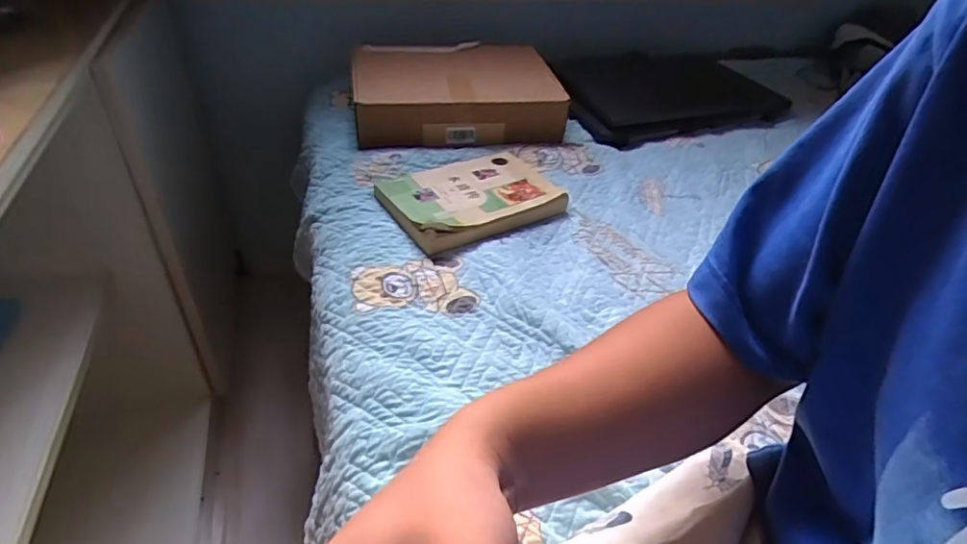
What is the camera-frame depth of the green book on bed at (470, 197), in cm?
82.2
